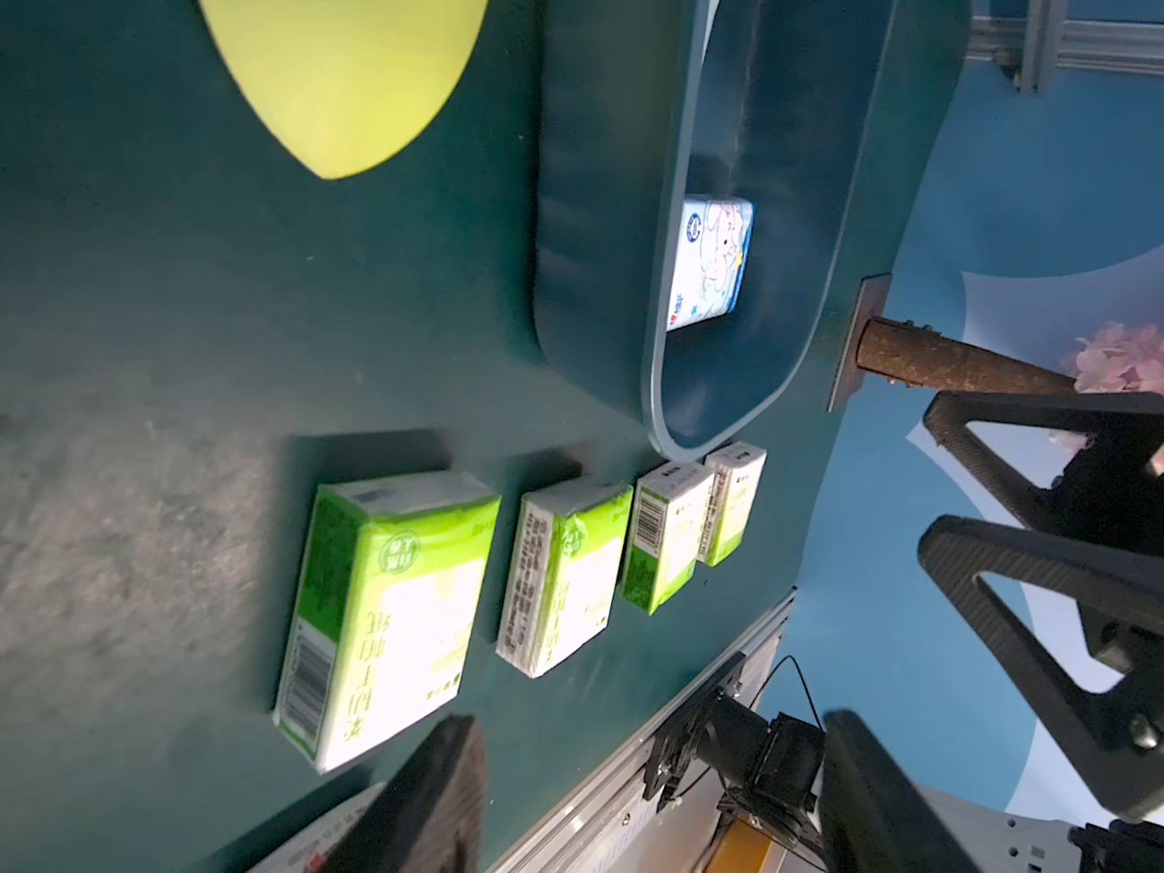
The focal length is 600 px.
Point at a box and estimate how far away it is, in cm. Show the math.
Position in the image: (395, 557)
Edges: (296, 603), (469, 637)
Size in the image = sqrt((469 - 296)^2 + (637 - 603)^2) = 176 px
Actual size ≈ 5.5 cm
Distance = focal length * actual size / size in the image = 600 * 5.5 / 176 = 18.8 cm
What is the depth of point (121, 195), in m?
0.117
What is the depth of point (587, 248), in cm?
19.2
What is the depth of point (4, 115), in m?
0.101
